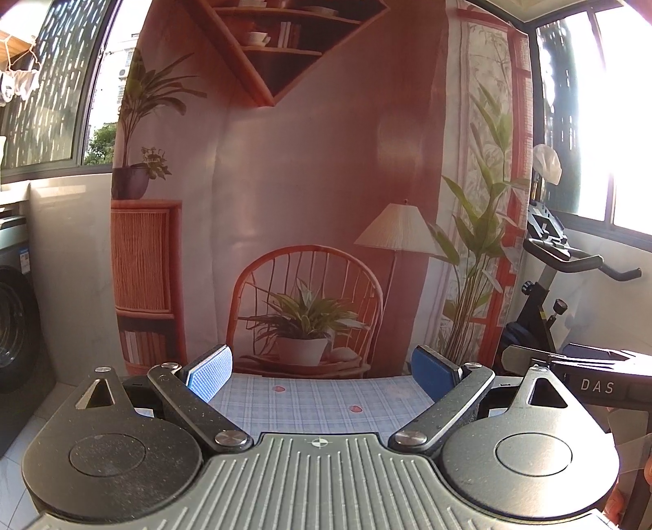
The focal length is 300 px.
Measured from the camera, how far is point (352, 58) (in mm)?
578

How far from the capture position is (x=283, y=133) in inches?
24.05

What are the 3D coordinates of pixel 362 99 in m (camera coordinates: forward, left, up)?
(0.612, -0.096, 0.397)

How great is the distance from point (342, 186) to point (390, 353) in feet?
1.539

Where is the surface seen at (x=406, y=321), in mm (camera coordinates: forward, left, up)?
(796, -234, -129)

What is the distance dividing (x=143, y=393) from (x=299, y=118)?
648mm

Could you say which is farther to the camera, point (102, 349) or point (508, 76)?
point (102, 349)

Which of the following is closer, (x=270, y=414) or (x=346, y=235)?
(x=270, y=414)

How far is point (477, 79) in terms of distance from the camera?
0.624 meters

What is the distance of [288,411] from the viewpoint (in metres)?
0.563

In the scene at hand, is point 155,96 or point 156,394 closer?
point 156,394

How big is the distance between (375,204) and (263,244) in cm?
27.2

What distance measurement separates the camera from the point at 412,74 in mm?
607

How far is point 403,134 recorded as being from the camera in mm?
650

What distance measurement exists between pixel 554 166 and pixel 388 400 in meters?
1.160

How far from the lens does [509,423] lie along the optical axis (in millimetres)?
57

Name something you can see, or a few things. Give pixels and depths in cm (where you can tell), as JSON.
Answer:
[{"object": "washing machine", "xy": [16, 318]}, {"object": "blue checked cloth", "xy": [310, 402], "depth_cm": 59.9}, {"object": "printed backdrop", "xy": [326, 163], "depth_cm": 64.4}, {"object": "exercise bike", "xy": [571, 261], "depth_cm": 64.1}]

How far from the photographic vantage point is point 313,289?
726mm
